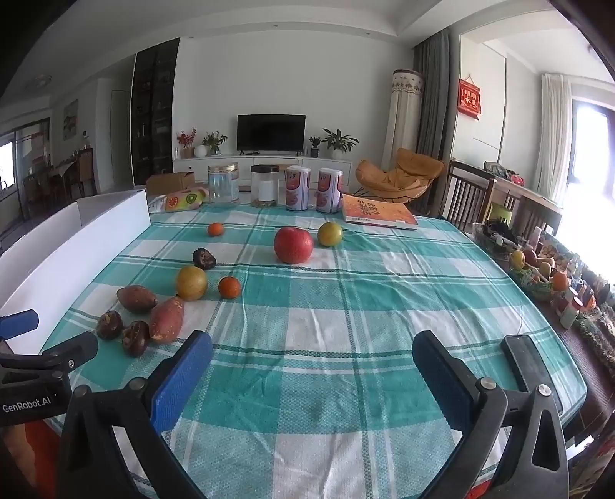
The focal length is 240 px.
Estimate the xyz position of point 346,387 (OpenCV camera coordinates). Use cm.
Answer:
(3.6, 12.4, 21.3)

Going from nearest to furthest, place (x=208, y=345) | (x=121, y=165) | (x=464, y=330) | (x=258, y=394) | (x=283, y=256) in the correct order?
1. (x=208, y=345)
2. (x=258, y=394)
3. (x=464, y=330)
4. (x=283, y=256)
5. (x=121, y=165)

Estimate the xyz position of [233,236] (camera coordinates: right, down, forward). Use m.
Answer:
(-0.166, -0.059, 0.484)

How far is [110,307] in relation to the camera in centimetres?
26.0

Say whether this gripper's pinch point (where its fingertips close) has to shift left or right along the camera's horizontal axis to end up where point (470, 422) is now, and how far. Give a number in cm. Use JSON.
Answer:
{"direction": "right", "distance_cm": 4.8}

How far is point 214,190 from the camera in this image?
2.014 feet

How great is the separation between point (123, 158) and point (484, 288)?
494.9cm

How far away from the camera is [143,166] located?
260.3cm

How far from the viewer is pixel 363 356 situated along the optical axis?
25.3cm

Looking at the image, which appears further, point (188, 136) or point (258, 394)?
point (188, 136)

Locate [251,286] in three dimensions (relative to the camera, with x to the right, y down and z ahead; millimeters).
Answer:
(-89, 34, 346)

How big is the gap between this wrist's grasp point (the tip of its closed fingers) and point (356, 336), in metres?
0.168

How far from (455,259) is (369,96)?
2868 mm

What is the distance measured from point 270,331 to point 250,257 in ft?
0.592

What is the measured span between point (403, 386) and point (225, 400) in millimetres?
183

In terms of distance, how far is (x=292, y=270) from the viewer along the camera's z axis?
39.1 cm

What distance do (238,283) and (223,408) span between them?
0.175m

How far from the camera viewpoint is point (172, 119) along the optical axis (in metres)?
2.329

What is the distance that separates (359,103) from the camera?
2437 mm

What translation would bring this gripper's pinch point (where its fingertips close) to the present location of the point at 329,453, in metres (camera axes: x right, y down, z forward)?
(0.015, 0.125, 0.025)

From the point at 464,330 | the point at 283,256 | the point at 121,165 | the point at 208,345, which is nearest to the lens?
the point at 208,345

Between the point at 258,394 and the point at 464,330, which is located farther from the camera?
the point at 464,330

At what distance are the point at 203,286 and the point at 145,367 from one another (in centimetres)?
13.8

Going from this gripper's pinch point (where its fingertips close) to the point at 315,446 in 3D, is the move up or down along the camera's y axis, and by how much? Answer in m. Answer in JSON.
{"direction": "down", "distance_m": 0.121}

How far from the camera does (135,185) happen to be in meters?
2.703

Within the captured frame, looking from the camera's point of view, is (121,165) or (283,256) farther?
(121,165)

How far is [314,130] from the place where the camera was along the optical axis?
2629 mm
